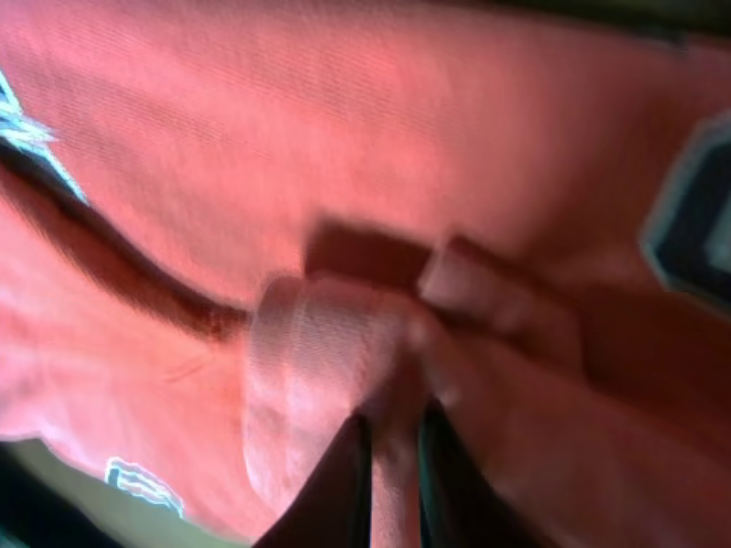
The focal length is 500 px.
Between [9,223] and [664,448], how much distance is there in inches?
6.28

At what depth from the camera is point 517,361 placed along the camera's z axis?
0.082 metres

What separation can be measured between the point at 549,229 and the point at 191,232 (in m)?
0.076

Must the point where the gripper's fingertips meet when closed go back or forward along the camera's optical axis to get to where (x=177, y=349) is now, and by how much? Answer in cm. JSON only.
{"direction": "forward", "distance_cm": 3.6}

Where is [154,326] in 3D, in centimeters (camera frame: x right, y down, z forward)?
(-5.4, 1.3, 12.9)

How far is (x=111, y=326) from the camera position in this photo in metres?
0.144

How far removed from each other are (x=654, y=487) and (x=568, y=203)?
1.99 inches

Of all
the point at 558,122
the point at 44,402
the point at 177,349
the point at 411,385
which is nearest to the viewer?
the point at 558,122

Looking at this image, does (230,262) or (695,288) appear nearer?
(695,288)

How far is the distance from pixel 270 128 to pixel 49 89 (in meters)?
0.048

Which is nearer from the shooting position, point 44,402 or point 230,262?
point 230,262

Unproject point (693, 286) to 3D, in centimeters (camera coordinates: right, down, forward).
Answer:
(4.7, 0.2, 6.7)

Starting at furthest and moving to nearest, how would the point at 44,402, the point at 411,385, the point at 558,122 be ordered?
the point at 44,402, the point at 411,385, the point at 558,122

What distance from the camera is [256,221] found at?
101mm

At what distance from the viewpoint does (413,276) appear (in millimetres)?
91

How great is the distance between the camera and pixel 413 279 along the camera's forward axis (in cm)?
9.1

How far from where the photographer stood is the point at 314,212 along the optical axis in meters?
0.094

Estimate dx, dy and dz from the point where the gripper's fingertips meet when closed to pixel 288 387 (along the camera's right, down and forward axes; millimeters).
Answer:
(-21, -11, 8)

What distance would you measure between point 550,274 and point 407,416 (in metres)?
0.036

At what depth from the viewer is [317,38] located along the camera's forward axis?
2.89 inches

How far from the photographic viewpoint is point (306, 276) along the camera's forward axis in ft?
0.334

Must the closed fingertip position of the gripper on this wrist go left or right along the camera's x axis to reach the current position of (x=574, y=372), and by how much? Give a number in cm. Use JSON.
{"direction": "right", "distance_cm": 3.1}

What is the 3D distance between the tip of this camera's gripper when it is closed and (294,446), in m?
0.026

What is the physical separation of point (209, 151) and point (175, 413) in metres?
0.098

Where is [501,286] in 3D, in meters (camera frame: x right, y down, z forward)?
(0.023, 0.002, 0.081)

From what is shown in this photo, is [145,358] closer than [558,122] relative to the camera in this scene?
No

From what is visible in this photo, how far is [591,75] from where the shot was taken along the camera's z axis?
60 millimetres
